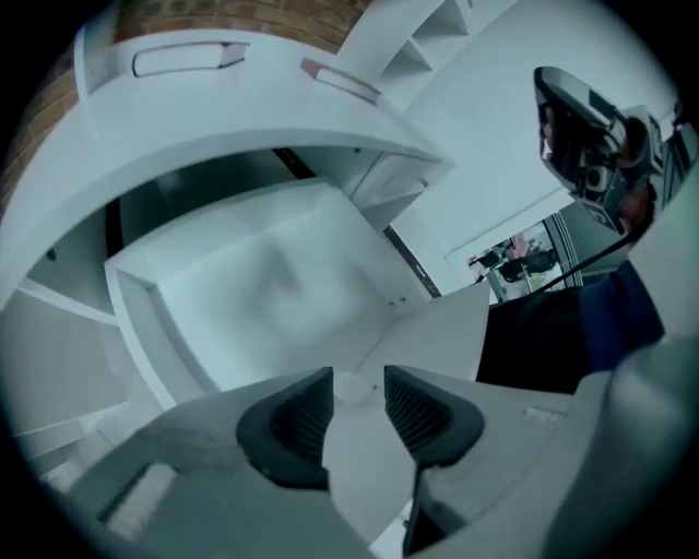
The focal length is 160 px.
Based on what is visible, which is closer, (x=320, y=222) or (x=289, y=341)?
(x=289, y=341)

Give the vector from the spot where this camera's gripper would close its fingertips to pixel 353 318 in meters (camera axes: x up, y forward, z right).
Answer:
(-0.006, 0.152, -0.007)

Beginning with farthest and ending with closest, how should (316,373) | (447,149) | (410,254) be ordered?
(410,254)
(447,149)
(316,373)

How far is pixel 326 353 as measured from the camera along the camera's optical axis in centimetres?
23.0

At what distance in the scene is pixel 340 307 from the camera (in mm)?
256

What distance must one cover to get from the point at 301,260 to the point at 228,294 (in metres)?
0.112

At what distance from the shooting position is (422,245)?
81.6 cm

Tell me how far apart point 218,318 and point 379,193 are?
331mm

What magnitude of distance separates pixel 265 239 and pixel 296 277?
0.070 meters

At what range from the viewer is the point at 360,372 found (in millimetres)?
229

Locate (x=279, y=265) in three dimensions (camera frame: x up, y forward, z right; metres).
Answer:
(0.022, 0.220, -0.104)

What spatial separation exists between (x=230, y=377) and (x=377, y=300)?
0.823 ft

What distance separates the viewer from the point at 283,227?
0.748 ft

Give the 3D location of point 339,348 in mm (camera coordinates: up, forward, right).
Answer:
(-103, 240, -21)

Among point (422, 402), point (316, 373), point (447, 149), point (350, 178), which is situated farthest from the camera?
point (447, 149)

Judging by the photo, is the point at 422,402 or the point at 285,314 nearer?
the point at 422,402

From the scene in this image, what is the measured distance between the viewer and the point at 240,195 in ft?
0.544

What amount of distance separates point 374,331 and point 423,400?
0.705 ft

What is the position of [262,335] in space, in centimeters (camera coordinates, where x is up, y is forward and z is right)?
(-7.1, 19.3, -11.8)

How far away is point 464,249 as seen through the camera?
2.424 feet

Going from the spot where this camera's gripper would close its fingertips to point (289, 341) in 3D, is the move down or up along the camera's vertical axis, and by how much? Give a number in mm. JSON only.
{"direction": "down", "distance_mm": 28}

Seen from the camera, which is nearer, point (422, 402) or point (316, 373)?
point (422, 402)

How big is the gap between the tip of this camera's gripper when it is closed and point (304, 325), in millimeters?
137

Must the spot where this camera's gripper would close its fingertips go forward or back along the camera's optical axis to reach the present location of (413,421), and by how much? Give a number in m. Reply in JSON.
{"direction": "back", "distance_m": 0.042}

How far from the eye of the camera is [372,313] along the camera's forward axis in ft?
0.922

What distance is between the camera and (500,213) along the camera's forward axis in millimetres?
580

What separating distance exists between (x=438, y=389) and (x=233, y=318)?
0.222m
